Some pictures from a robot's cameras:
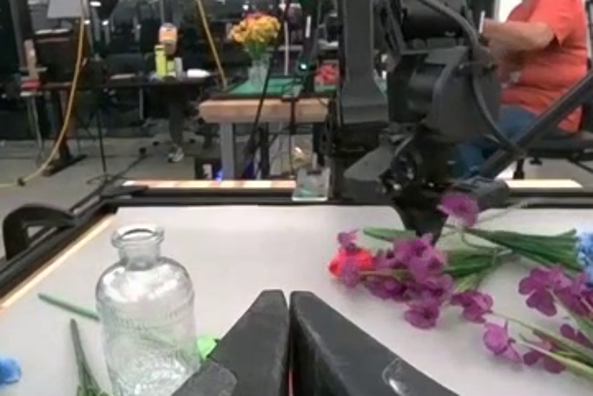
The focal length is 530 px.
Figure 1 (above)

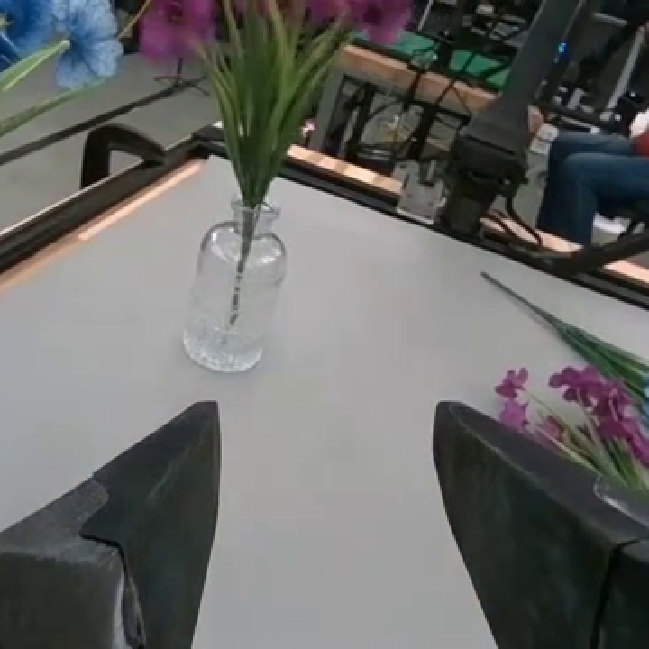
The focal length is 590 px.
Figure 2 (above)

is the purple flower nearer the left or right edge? right
